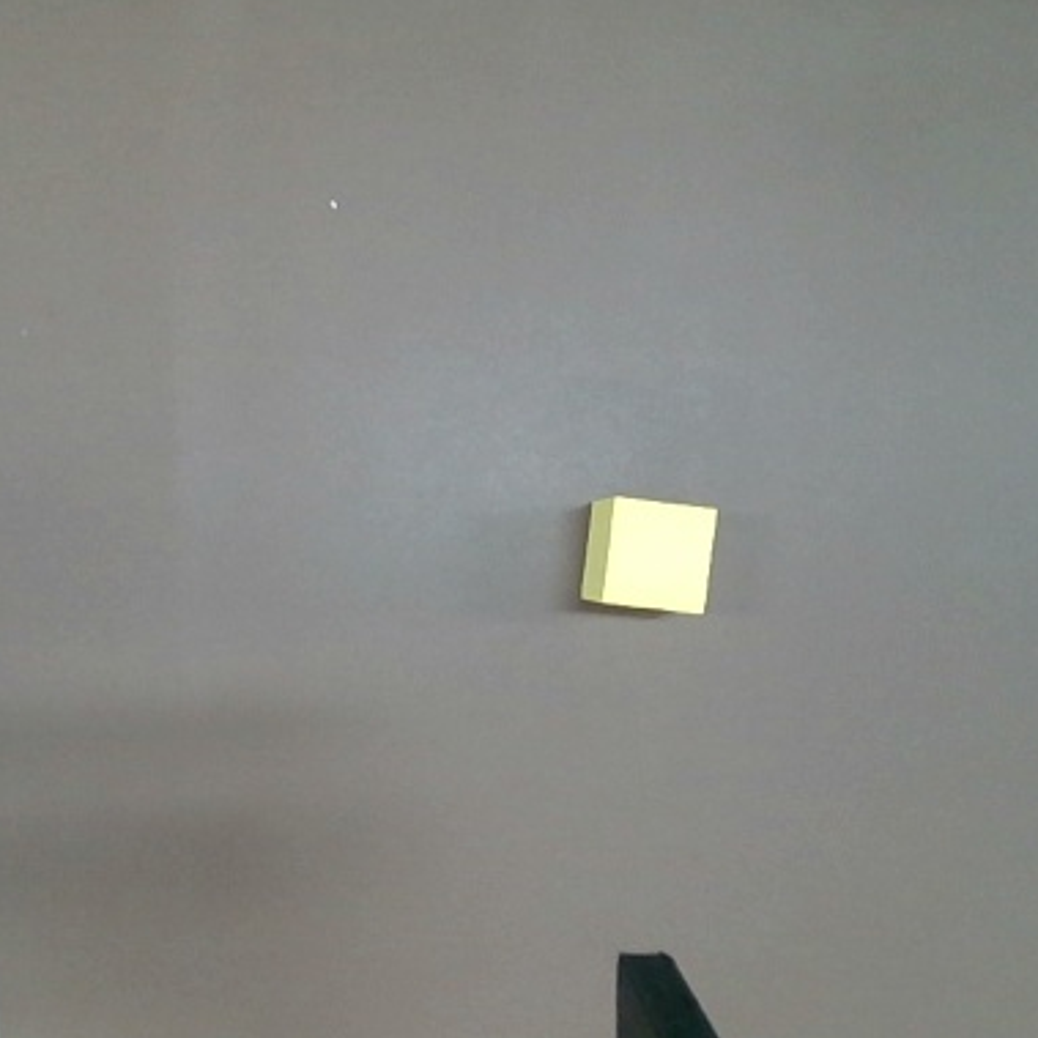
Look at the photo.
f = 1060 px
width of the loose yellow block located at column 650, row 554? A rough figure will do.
~8 cm

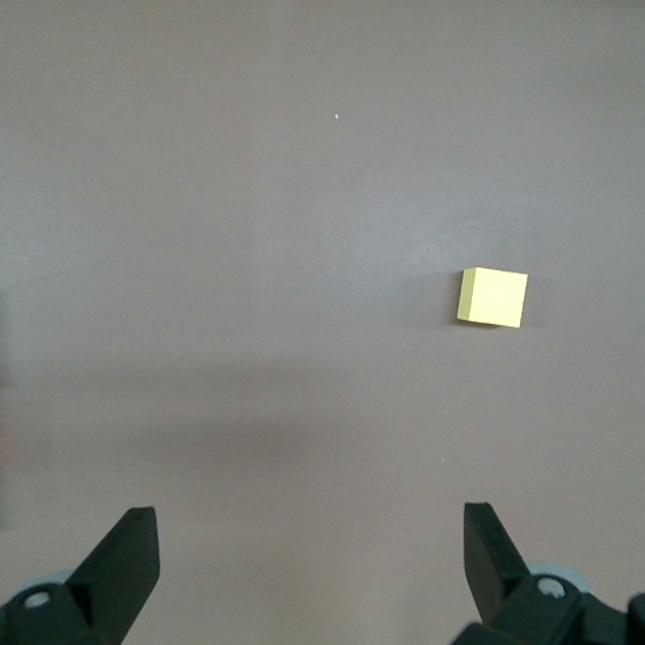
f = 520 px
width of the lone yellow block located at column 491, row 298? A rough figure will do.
~7 cm

